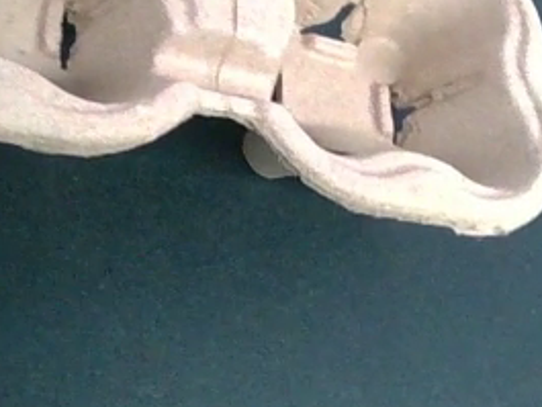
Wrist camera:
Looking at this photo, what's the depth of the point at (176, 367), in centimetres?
approximately 20.5 cm

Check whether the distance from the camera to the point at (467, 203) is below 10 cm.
no

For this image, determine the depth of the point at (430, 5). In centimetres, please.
approximately 25.7 cm

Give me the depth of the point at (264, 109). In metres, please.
approximately 0.188 m

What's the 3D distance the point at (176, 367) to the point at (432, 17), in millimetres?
approximately 138 mm

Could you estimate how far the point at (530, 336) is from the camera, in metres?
approximately 0.264 m

